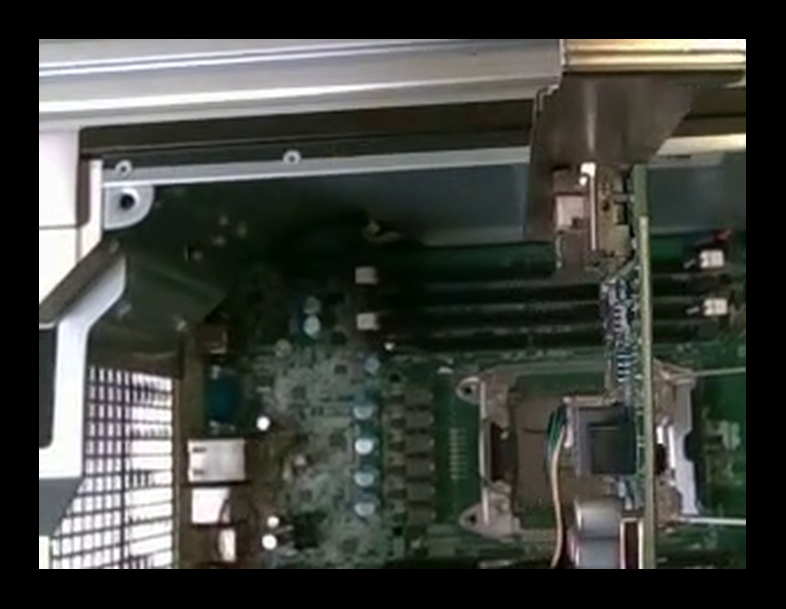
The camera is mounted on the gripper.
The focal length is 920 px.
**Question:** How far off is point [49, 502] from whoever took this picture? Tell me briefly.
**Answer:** The estimated depth of point [49, 502] from the camera is 27.5 centimetres.

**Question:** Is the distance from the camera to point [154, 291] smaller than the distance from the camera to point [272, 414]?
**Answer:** yes

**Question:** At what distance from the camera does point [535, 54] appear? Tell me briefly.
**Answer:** Seen from the camera, point [535, 54] lies at a depth of 43.6 centimetres.

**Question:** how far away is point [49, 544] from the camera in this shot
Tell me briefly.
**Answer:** The distance between the lens and point [49, 544] is 26.4 centimetres.

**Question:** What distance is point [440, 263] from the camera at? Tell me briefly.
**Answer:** Point [440, 263] has a depth from the camera of 40.5 centimetres.

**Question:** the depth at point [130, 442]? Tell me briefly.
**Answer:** Looking through the camera, point [130, 442] is about 34.2 centimetres away.

